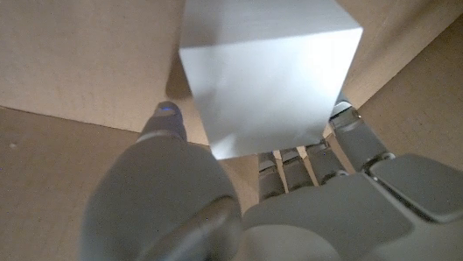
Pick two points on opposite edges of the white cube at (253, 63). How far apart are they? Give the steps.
Physical span: about 6.9 cm
Edge pixels: (186, 74), (357, 46)
Apparent span = sqrt((357 - 186)^2 + (74 - 46)^2) = 173 px
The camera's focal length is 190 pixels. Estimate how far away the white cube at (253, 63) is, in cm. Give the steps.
Distance = focal length * physical span / apparent span = 190 * 6.9 / 173 = 7.6 cm
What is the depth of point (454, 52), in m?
0.153
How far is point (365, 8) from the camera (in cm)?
13.8
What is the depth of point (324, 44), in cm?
7.6
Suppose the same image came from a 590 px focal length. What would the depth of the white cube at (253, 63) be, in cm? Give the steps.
Distance = focal length * physical span / apparent span = 590 * 6.9 / 173 = 23.5 cm
